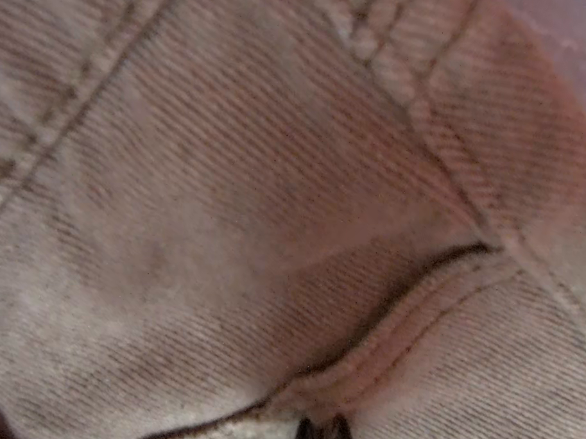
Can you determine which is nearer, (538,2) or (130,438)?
(538,2)

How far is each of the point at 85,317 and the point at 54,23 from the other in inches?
1.91

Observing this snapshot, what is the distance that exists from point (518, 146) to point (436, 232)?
20mm

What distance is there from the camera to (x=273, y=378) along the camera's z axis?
0.306 ft

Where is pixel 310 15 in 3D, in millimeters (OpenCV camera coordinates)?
(3, -30, 65)

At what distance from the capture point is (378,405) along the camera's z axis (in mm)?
96

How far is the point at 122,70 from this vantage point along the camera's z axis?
0.07m

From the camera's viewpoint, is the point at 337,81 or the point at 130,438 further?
the point at 130,438

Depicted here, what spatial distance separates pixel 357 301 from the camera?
0.283 feet

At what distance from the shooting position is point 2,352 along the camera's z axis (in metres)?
0.09

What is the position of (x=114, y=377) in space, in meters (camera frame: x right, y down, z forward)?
(-0.035, 0.029, 0.091)

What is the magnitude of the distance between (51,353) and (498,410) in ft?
0.31

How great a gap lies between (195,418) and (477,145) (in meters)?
0.08

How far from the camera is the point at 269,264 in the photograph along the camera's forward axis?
83mm

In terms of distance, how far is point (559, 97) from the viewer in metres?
0.07

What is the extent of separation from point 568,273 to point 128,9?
8.9 cm

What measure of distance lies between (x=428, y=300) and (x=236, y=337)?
3.9cm

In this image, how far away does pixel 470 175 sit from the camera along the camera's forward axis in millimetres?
74

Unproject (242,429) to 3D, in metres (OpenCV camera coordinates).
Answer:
(-0.010, 0.043, 0.098)

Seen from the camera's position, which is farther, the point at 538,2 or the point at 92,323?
the point at 92,323

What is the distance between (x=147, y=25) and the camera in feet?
0.22
